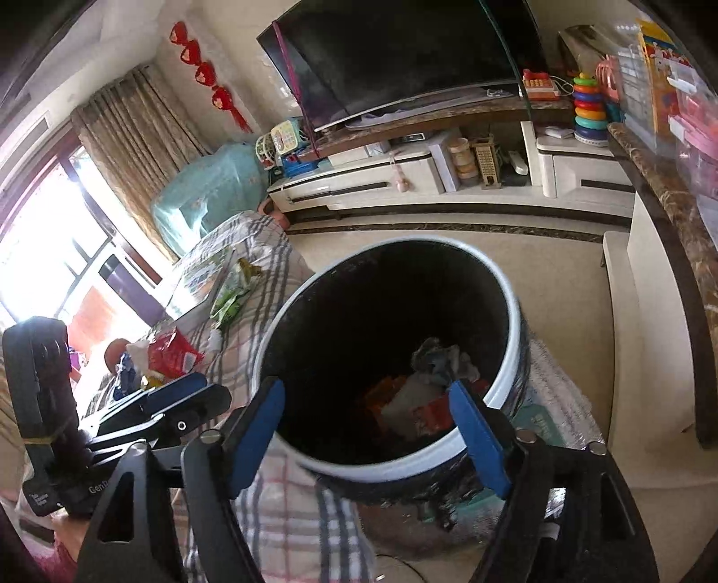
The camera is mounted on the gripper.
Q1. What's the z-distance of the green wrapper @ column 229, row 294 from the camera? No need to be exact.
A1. ~32 cm

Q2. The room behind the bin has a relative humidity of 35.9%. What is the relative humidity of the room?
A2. The room's relative humidity is 35.9%.

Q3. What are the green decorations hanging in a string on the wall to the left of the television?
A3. They're red, not green; they look like hanging festive ornaments.

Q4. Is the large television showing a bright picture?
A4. No, its screen is dark.

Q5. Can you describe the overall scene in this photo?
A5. A gripper with blue-padded fingers is positioned over a round bin holding some rubbish in a living room. A plaid cloth with packets on it lies to the left, and a large television stands above a white cabinet in the background. Bright light comes in through a window on the left.

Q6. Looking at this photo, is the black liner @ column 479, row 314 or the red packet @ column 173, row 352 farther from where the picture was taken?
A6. the red packet

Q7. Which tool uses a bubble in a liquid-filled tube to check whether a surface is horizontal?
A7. A spirit level uses a bubble to show whether a surface is horizontal.

